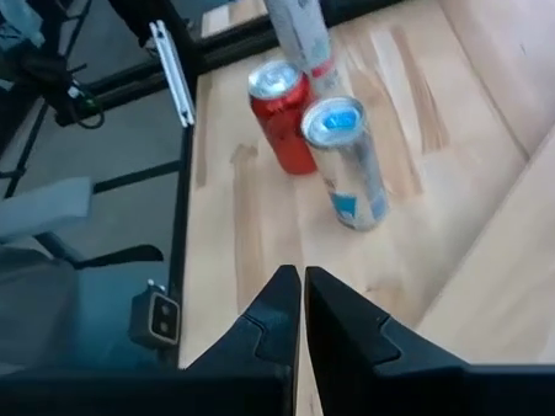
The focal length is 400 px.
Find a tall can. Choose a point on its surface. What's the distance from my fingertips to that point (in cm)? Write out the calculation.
Where the fingertips would meet: at (309, 287), depth ~ 10.9 cm
Tall can: at (335, 128), depth ~ 31.5 cm
Ahead = object depth - fingertip depth = 31.5 - 10.9 = 20.6 cm
Right of the fingertips ~ 4.0 cm
Down from the fingertips ~ -9.0 cm
Total distance = sqrt(ahead**2 + right**2 + down**2) = sqrt(20.6**2 + 4.0**2 + (-9.0)**2) = 22.8 cm
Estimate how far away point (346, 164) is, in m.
0.33
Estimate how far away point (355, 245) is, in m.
0.41
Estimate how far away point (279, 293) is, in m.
0.09
